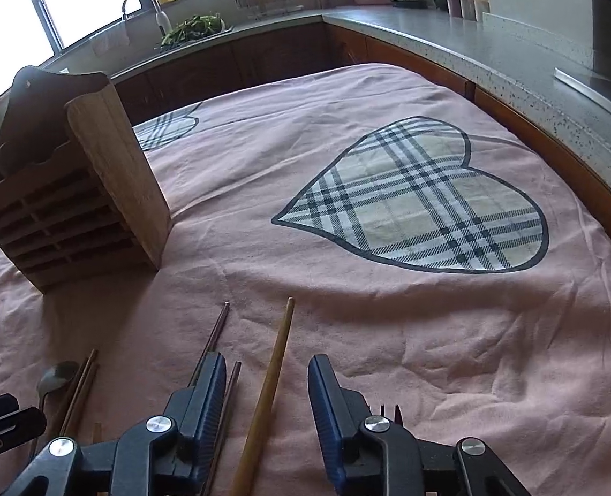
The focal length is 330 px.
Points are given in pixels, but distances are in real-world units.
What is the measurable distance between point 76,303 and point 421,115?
1.211 ft

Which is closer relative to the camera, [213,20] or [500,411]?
[500,411]

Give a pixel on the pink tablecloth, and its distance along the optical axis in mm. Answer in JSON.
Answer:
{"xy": [445, 338], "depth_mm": 149}

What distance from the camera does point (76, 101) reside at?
0.478 feet

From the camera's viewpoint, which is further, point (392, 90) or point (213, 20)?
point (213, 20)

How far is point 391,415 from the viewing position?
0.420ft

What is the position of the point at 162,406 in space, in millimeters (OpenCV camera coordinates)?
(-73, 82, 146)

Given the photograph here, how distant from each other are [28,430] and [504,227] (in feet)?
1.04

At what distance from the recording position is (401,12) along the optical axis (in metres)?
0.85

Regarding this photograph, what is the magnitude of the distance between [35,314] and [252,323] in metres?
0.21

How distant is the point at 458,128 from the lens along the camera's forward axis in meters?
0.28

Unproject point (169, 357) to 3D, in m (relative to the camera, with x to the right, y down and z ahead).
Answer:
(-0.077, 0.062, 0.169)

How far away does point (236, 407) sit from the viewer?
142mm

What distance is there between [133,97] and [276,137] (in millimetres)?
1112

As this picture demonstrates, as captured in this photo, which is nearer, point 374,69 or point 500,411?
point 500,411

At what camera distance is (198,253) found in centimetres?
22.9

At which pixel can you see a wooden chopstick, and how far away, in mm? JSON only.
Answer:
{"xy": [265, 408], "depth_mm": 138}

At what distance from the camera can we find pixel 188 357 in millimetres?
167

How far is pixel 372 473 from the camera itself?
6.4cm
